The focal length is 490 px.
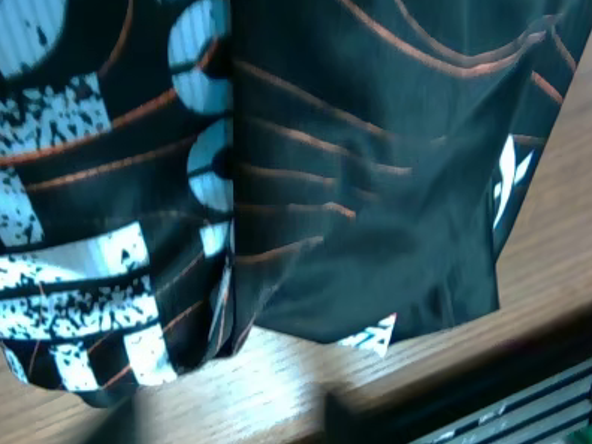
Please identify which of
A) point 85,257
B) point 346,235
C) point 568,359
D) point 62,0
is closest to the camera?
point 62,0

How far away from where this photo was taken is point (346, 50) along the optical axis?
94mm

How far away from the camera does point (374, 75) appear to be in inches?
3.91

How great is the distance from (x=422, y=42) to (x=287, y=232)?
0.05 m

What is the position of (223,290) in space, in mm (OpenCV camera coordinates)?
(-18, 17, 118)

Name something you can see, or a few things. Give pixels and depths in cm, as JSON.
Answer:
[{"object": "black rail", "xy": [556, 414], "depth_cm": 25.0}]

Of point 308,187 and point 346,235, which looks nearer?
point 308,187

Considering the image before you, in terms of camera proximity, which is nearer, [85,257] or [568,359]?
[85,257]

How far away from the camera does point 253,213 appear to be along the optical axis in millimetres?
103

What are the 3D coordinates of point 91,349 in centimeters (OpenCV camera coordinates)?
(-4.9, 3.1, 11.1)

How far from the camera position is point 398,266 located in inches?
6.07

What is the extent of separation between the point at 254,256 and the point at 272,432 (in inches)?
5.51

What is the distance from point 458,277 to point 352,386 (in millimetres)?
76

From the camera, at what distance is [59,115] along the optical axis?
0.279 ft

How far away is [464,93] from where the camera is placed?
4.50 inches

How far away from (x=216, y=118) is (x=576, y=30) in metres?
0.10

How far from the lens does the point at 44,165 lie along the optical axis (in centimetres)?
8.9

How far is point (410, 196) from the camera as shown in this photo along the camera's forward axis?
0.440 feet
